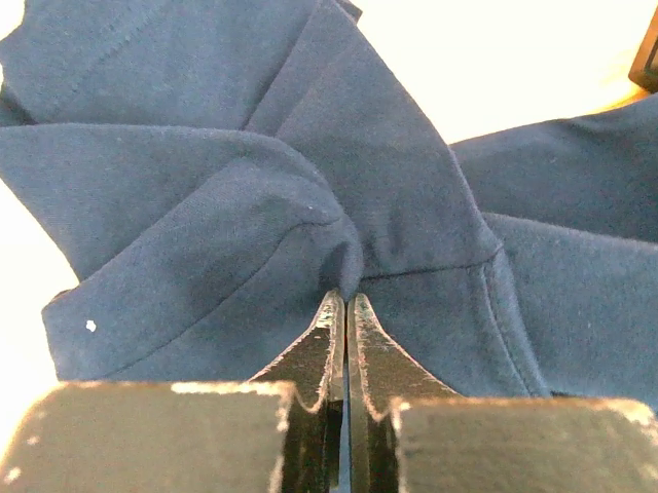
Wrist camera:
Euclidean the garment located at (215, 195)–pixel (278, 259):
2.6cm
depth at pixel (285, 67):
15.3cm
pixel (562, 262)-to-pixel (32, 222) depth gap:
3.6cm
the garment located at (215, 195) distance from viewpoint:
13.1cm
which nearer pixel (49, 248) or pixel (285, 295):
pixel (285, 295)
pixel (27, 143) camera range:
14.2cm
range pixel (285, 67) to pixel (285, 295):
7.8cm
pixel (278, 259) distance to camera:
13.6cm
